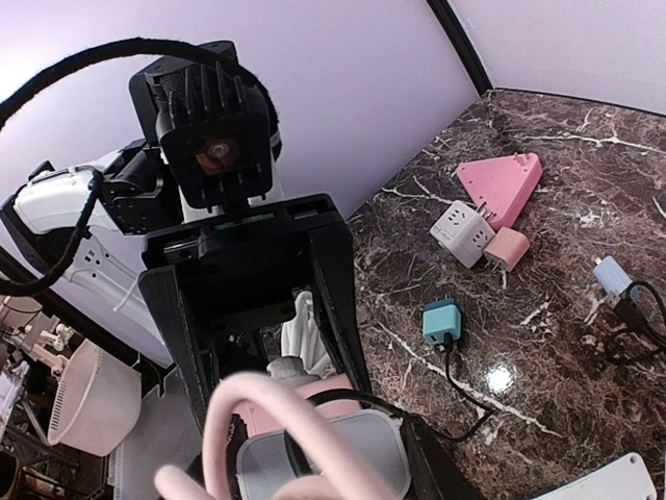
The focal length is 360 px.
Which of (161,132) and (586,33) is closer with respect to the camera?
(161,132)

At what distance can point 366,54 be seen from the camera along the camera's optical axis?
0.627m

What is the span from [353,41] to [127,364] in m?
0.830

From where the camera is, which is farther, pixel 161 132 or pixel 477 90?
pixel 477 90

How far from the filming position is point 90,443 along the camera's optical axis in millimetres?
606

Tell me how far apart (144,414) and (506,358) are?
742mm

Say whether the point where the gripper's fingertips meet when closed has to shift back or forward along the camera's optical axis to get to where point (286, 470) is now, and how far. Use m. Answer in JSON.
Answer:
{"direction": "back", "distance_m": 0.018}

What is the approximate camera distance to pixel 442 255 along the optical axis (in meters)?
0.479

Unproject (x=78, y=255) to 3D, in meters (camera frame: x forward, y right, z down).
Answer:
(0.385, -0.314, 0.006)

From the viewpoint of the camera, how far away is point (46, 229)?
1.095 ft

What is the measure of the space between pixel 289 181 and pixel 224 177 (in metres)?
0.560

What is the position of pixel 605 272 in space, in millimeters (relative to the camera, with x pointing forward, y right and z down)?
(266, 268, 21)

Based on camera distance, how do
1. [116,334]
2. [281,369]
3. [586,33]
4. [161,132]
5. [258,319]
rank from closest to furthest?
[161,132] < [281,369] < [258,319] < [586,33] < [116,334]

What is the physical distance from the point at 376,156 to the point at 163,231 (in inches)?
23.86

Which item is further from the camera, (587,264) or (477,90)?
(477,90)

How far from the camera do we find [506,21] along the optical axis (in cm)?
52.0

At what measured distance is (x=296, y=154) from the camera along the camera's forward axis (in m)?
0.655

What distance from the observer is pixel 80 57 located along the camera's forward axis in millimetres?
88

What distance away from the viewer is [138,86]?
0.594 feet

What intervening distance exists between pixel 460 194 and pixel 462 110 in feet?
1.091

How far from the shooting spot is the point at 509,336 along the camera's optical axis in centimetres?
33.9

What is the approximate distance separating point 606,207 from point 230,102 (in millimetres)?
449

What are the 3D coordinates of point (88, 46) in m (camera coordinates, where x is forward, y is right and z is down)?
(0.446, -0.398, -0.347)

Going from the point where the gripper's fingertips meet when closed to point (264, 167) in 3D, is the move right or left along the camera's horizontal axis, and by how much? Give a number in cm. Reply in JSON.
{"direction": "left", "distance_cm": 2.1}

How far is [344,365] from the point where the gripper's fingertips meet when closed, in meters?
0.051

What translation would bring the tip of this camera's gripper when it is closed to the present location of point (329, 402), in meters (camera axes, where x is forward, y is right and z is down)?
(0.034, 0.002, 0.006)

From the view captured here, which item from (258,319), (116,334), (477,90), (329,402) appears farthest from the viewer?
(477,90)
